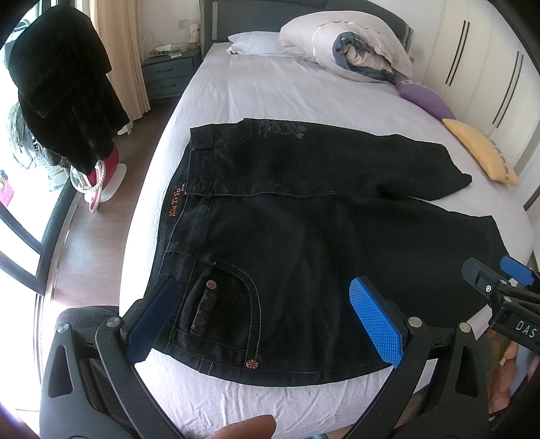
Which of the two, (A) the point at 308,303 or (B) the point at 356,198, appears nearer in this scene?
(A) the point at 308,303

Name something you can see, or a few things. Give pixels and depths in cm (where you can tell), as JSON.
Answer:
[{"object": "white bed sheet", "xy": [270, 91], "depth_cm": 67.0}, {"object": "nightstand", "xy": [169, 74], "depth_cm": 127.3}, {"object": "dark coat", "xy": [64, 84]}]

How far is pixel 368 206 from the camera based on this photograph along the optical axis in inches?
14.80

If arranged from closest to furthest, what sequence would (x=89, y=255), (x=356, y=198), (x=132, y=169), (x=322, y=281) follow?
(x=322, y=281) → (x=356, y=198) → (x=89, y=255) → (x=132, y=169)

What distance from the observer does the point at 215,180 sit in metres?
0.37

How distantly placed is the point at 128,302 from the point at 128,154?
1.53 m

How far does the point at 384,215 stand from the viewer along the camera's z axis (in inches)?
14.67

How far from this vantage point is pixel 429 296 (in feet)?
0.94

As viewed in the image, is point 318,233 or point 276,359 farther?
point 318,233

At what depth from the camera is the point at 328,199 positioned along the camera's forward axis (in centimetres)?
37.8

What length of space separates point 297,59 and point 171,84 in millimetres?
1050

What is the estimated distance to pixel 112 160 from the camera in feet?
3.55

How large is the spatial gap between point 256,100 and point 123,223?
1.00m

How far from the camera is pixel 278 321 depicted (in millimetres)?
250

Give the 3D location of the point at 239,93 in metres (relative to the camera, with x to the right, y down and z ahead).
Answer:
(-0.087, -0.440, 0.639)

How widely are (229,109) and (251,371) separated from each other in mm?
638

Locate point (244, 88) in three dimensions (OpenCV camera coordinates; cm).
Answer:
(-7.5, -48.3, 66.9)

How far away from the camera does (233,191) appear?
362mm
